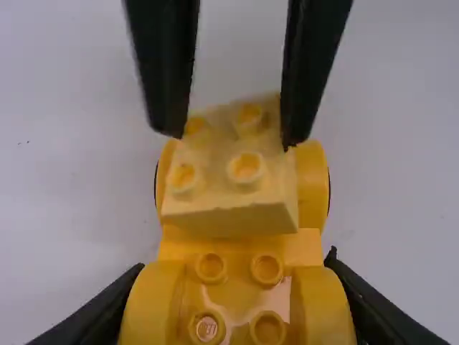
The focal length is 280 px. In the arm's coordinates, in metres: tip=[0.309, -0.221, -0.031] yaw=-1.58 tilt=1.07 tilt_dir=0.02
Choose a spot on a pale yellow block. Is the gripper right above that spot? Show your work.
Pale yellow block: at (229, 180)
Going straight down, the gripper lands at: (237, 277)
Offset right in the picture ≈ 0.001 m
Offset up in the picture ≈ 0.011 m
Picture right, in the arm's axes = (cos(yaw), sin(yaw)) = (cos(-1.58), sin(-1.58)) = (-0.009, -1.000)
Picture up, in the arm's axes = (-sin(yaw), cos(yaw)) = (1.000, -0.009)
Move = offset right · picture right + offset up · picture up = 0.001 · (-0.009, -1.000) + 0.011 · (1.000, -0.009) = (0.011, -0.001) m
Target = tip + move = (0.309, -0.221) + (0.011, -0.001) = (0.320, -0.222) m
Length of the move = √(0.011² + (-0.001)²) = 0.011 m
Lined up (within 0.02 m)? 0.011 < 0.02, so yes
